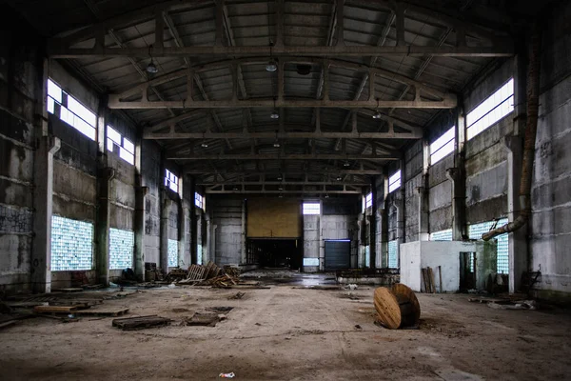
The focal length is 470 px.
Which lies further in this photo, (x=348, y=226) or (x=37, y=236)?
(x=348, y=226)

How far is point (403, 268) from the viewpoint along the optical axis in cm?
2039

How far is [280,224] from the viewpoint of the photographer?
4438cm

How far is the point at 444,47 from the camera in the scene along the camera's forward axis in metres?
14.9

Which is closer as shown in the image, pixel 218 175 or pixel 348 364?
pixel 348 364

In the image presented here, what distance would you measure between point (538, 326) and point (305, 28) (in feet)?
44.0

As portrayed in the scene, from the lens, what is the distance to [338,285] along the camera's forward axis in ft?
77.5

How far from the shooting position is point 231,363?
638 cm

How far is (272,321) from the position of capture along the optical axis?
34.1ft

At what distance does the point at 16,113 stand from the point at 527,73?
16.4 m

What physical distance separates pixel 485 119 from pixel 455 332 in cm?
1201

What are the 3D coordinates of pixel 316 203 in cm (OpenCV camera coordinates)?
(297, 123, 4478)

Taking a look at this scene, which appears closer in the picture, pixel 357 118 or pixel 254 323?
pixel 254 323

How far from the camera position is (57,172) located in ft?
56.8

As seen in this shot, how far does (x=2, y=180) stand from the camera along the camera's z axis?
13750 millimetres

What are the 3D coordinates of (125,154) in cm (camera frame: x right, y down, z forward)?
(-815, -181, 2367)

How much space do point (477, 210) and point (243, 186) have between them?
23.3m

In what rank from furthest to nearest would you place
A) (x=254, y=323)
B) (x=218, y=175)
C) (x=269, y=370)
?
(x=218, y=175) → (x=254, y=323) → (x=269, y=370)

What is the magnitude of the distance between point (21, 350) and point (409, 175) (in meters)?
24.6

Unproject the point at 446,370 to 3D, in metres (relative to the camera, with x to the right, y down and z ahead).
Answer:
(2.08, 2.31, 6.00)

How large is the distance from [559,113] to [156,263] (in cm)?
2231

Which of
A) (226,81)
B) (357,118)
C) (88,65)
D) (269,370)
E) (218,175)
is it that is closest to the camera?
(269,370)

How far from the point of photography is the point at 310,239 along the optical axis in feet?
146
